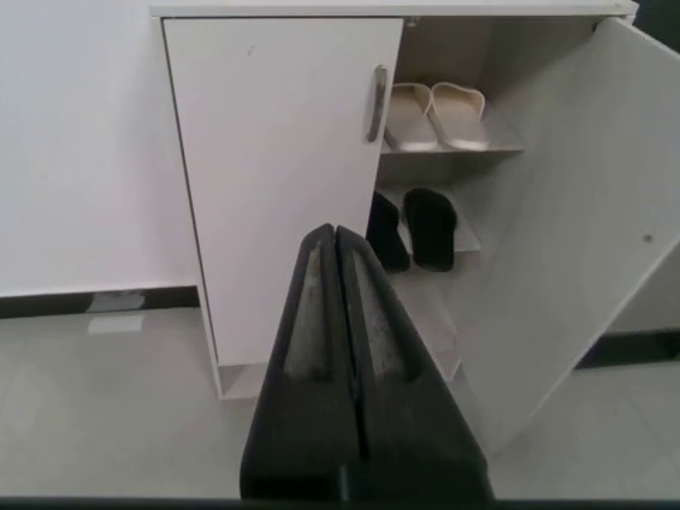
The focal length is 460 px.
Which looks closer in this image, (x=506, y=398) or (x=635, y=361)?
(x=506, y=398)

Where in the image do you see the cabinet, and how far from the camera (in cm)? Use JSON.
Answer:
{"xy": [272, 156], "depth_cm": 63.9}

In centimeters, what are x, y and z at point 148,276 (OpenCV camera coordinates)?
(-45.4, 5.2, 104.7)

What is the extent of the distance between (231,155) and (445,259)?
43.7cm

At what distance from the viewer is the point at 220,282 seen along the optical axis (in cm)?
80.6

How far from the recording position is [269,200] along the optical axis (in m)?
0.691

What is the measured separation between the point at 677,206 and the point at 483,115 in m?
0.376

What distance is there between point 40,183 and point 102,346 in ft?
1.320

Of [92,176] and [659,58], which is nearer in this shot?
[659,58]

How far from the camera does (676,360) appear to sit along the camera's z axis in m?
1.270

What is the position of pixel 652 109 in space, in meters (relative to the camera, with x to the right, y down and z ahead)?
(0.371, -0.174, 0.583)

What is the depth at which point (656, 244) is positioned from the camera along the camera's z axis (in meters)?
0.591

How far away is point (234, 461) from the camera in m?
0.911

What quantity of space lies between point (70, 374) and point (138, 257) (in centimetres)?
30.2

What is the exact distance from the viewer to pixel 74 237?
93.0cm

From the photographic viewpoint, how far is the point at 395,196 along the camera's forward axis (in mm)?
990

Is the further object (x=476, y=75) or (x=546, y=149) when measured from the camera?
(x=476, y=75)

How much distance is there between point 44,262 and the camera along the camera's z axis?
959 mm
